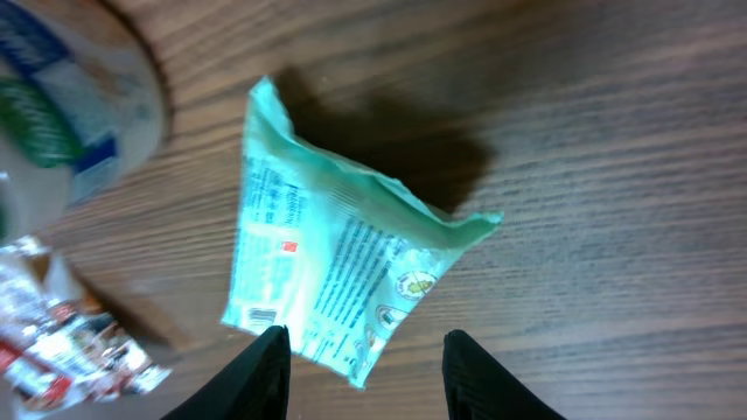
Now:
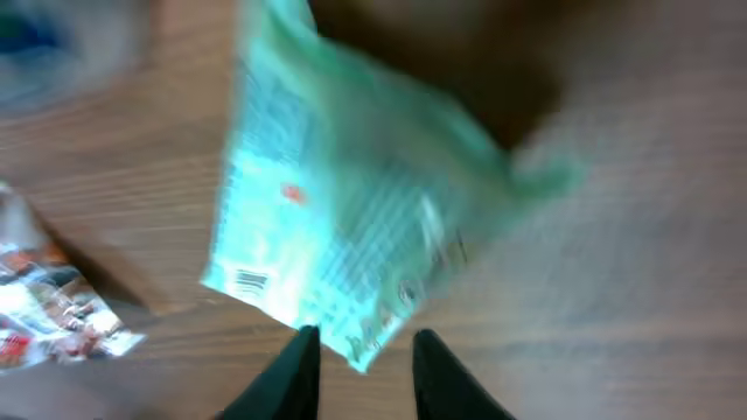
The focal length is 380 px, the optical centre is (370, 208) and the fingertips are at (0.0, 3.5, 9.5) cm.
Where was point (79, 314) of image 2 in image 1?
[116, 355]
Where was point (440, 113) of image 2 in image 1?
[391, 189]
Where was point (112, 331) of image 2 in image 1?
[143, 369]
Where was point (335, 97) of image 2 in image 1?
[317, 184]
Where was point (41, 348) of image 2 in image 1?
[80, 388]
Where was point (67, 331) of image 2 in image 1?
[104, 372]
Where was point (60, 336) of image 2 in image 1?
[97, 376]
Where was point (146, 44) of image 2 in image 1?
[164, 141]
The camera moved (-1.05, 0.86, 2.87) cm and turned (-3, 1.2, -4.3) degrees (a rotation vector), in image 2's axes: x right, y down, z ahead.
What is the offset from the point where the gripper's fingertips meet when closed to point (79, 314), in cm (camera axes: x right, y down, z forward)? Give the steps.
Same point in image 1: (116, 355)
Lens distortion: small
With the camera's turn undone = (116, 355) rotated by (3, -1.2, 4.3) degrees = (99, 315)
Parallax in x = 99 - 79 = 20 px
Pixels from centre = 99 - 370 = -271 px
Depth = (focal length * move right - pixels from centre * move ahead) / parallax = (380 * (-1.05) - (-271) * 2.87) / 20 = (-399 - (-777.77)) / 20 = 378.77 / 20 = 18.9 cm
Right of the camera ≈ -14.6 cm
Down from the camera ≈ 5.4 cm
Offset = (right, down, depth) - fingertips = (-14.6, 5.4, 18.9) - (0.0, 3.5, 9.5) = (-14.6, 1.9, 9.4) cm
Between the fingers? no
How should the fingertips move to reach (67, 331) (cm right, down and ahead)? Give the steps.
Same point in image 1: (104, 372)
Lens distortion: small
With the camera's turn undone = (104, 372) rotated by (3, -1.2, 4.3) degrees = (87, 331)
Parallax in x = 87 - 67 = 20 px
Pixels from centre = 87 - 370 = -283 px
Depth = (focal length * move right - pixels from centre * move ahead) / parallax = (380 * (-1.05) - (-283) * 2.87) / 20 = (-399 - (-812.21)) / 20 = 413.21 / 20 = 20.7 cm
Right of the camera ≈ -16.8 cm
Down from the camera ≈ 6.8 cm
Offset = (right, down, depth) - fingertips = (-16.8, 6.8, 20.7) - (0.0, 3.5, 9.5) = (-16.8, 3.3, 11.2) cm
Between the fingers? no
